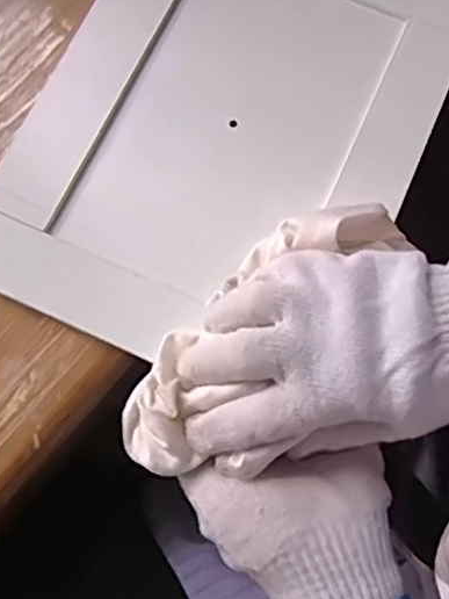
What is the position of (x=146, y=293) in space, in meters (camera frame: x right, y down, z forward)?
(-0.041, -0.004, 0.367)

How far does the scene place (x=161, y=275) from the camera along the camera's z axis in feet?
1.216

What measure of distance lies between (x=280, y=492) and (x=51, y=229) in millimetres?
186

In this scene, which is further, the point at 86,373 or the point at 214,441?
the point at 86,373

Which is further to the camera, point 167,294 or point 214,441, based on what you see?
point 167,294

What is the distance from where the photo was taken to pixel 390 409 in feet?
0.980

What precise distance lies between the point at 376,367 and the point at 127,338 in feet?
0.442

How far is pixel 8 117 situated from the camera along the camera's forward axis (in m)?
0.409

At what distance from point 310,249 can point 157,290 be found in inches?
3.43

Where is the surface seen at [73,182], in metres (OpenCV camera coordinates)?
(-0.086, -0.067, 0.391)

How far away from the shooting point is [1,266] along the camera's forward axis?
14.65 inches

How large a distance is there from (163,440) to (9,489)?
0.099m

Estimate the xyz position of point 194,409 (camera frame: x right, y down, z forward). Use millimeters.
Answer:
(-14, 51, 326)

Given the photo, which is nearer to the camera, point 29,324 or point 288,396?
point 288,396

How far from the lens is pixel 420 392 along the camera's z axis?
0.292m

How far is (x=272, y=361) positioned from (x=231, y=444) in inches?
1.72

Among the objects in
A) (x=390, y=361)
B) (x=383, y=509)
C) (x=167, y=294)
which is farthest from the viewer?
(x=167, y=294)

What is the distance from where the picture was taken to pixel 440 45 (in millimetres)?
397

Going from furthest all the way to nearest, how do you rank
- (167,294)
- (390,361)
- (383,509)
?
1. (167,294)
2. (383,509)
3. (390,361)

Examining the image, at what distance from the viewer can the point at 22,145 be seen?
39.1 centimetres

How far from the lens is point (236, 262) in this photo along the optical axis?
1.229 feet

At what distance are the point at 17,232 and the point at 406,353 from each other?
0.218 meters

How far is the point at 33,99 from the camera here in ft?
1.346
